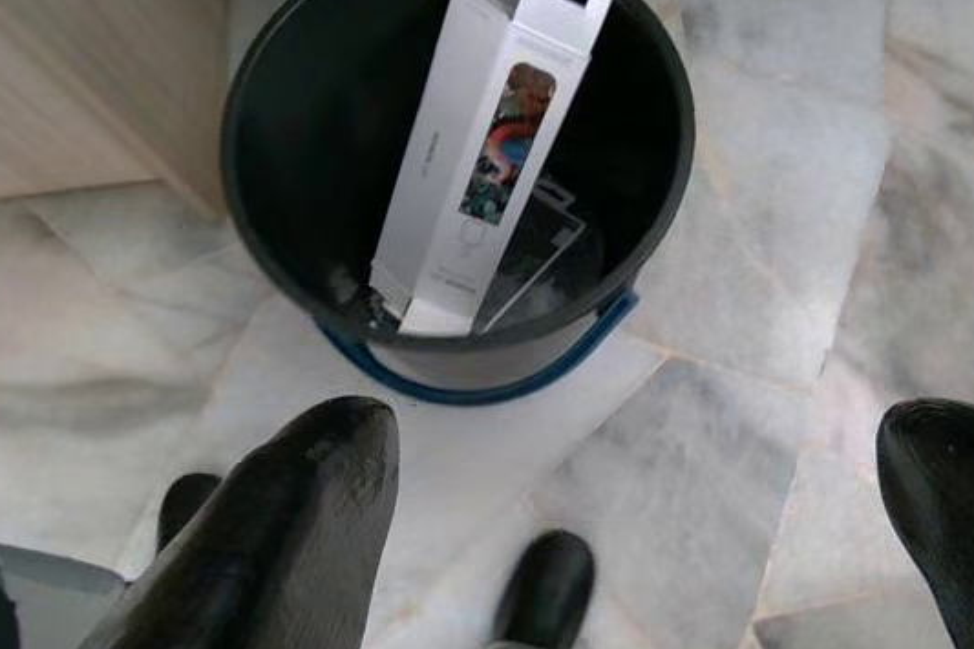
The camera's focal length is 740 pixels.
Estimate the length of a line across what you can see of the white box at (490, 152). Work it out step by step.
Physical span ≈ 9.6 cm
Endpoints: (411, 132), (540, 166)
Span in the image = √((540 − 411)² + (166 − 132)²) = 133 px
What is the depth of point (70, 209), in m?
0.717
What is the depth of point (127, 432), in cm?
67.5
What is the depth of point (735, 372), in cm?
67.2
